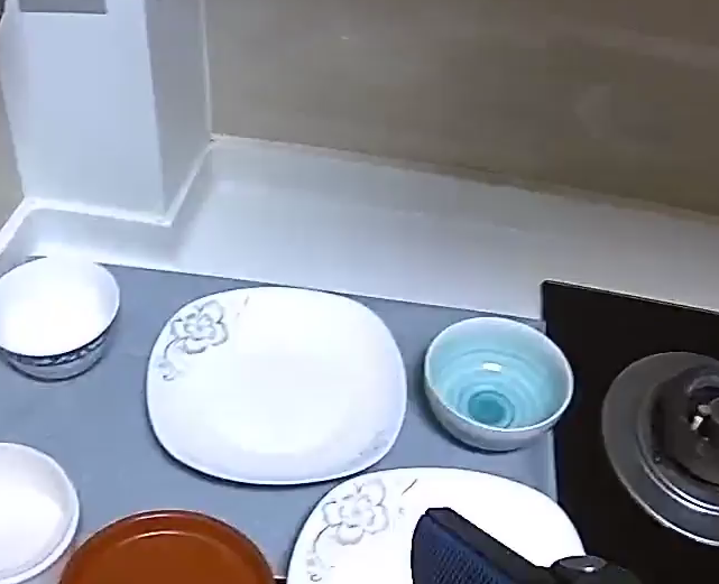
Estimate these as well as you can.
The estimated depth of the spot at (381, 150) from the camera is 869 millimetres.
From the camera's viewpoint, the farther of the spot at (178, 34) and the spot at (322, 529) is the spot at (178, 34).
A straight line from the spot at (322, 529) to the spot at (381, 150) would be 426 millimetres long.
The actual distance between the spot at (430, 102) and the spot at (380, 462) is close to 364 millimetres.
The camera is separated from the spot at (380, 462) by 656 millimetres.
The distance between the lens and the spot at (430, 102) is 825 millimetres.
